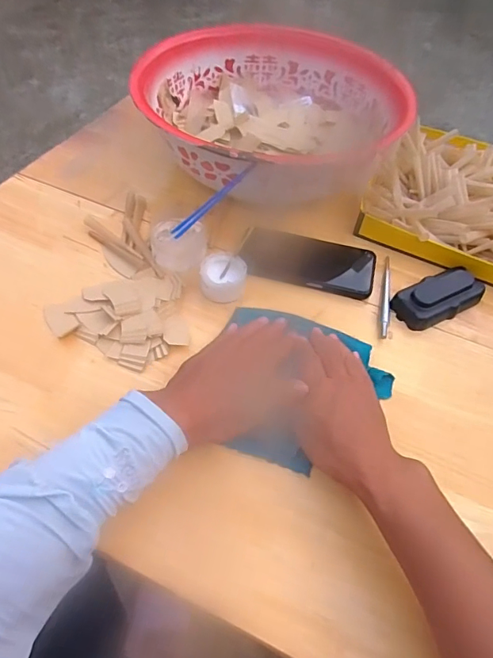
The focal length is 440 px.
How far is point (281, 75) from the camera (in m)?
0.56
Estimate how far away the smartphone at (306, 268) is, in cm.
54.7
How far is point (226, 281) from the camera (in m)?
0.48
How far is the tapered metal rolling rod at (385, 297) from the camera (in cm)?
51.6
